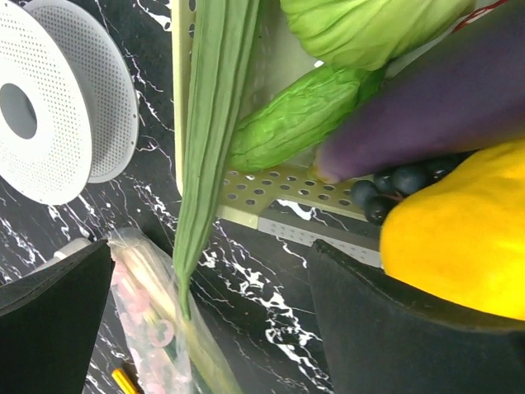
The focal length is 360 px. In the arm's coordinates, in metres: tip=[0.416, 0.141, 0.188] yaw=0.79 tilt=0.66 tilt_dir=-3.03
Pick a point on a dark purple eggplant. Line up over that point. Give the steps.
Dark purple eggplant: pixel (474, 97)
Going straight down, the gripper lands at: (318, 143)
Error right in the image ≈ 0.080 m
Error up in the image ≈ 0.058 m
Image right, in the arm's axes = (cos(yaw), sin(yaw)) = (cos(0.79), sin(0.79)) = (0.704, 0.710)
Image up, in the arm's axes = (-sin(yaw), cos(yaw)) = (-0.710, 0.704)
Move = error right * image right + error up * image up = 0.080 * (0.704, 0.710) + 0.058 * (-0.710, 0.704) = (0.015, 0.098) m
Goal = tip + move = (0.416, 0.141) + (0.015, 0.098) = (0.431, 0.239) m
Length of the move = sqrt(0.015^2 + 0.098^2) = 0.099 m
Lined up already (within 0.02 m)? 0.099 >= 0.02, so no
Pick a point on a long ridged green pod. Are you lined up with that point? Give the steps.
Long ridged green pod: pixel (224, 98)
Going straight down, the gripper lands at: (318, 143)
Error right in the image ≈ -0.041 m
Error up in the image ≈ 0.043 m
Image right, in the arm's axes = (cos(yaw), sin(yaw)) = (cos(0.79), sin(0.79)) = (0.704, 0.710)
Image up, in the arm's axes = (-sin(yaw), cos(yaw)) = (-0.710, 0.704)
Move = error right * image right + error up * image up = -0.041 * (0.704, 0.710) + 0.043 * (-0.710, 0.704) = (-0.059, 0.001) m
Goal = tip + move = (0.416, 0.141) + (-0.059, 0.001) = (0.357, 0.142) m
Length of the move = sqrt((-0.059)^2 + 0.001^2) = 0.059 m
Lined up (within 0.02 m)? 0.059 >= 0.02, so no
